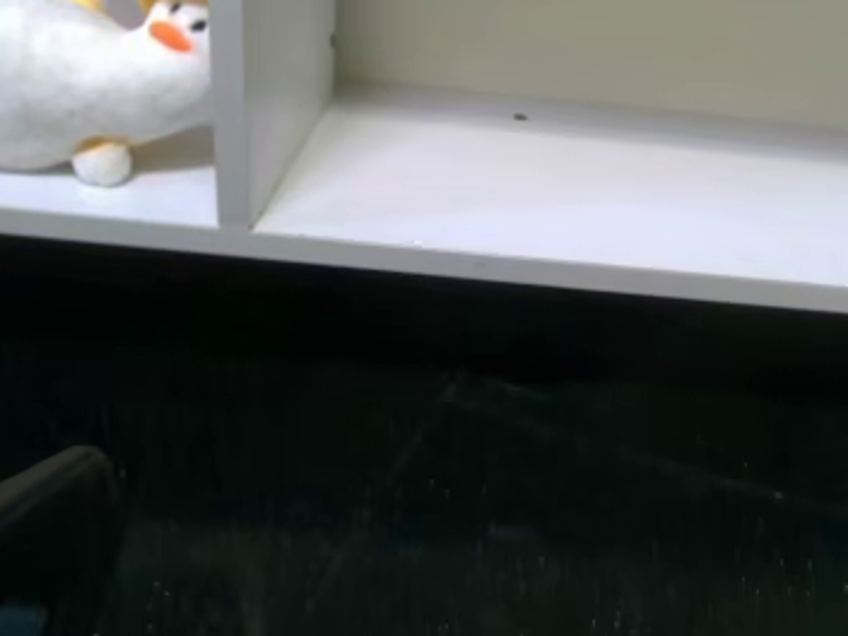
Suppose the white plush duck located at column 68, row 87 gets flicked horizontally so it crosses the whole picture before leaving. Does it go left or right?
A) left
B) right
B

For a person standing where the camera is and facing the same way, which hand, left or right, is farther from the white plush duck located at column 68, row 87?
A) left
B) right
B

